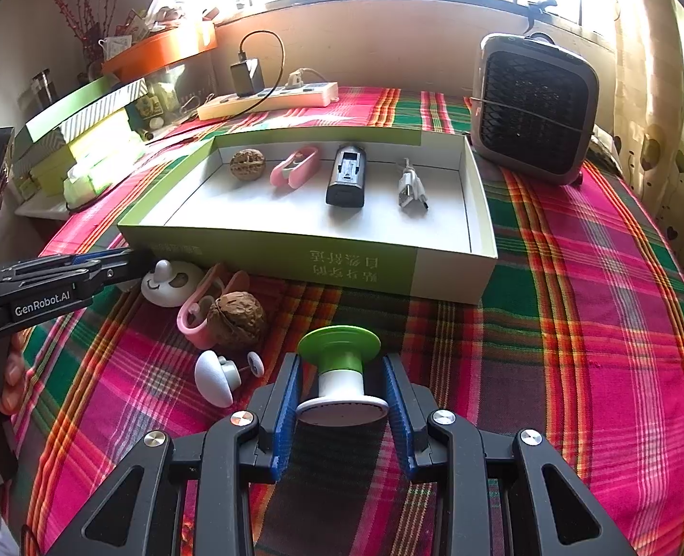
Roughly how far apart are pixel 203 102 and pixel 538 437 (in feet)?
2.561

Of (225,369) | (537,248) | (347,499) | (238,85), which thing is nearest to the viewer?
(347,499)

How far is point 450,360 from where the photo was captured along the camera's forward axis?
12.8cm

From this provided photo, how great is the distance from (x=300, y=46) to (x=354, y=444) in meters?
0.686

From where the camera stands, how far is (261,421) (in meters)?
0.076

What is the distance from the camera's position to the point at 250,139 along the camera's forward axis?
0.840 feet

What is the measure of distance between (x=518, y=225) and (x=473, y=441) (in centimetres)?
17.5

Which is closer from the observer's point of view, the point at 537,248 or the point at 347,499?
the point at 347,499

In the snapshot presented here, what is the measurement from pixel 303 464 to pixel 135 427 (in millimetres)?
92

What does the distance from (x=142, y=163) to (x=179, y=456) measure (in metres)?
0.438

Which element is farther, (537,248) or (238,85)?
(238,85)

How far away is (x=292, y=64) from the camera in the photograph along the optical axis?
51.9cm

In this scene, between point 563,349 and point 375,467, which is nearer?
point 375,467

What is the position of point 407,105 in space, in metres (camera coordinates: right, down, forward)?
(0.098, -0.260, 0.384)

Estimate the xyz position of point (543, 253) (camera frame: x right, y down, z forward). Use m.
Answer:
(0.137, -0.018, 0.166)

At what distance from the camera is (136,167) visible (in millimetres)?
341

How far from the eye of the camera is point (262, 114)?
40.7cm

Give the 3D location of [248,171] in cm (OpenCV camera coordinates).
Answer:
(-8.1, -9.3, 23.6)

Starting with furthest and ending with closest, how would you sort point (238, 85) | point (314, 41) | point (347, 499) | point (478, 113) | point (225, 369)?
1. point (314, 41)
2. point (238, 85)
3. point (478, 113)
4. point (225, 369)
5. point (347, 499)

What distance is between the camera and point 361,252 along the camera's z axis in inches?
5.34

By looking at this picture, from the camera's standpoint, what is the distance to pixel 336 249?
137 millimetres

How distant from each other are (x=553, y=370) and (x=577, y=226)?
14.4cm

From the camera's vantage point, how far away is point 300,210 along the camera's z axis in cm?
20.9
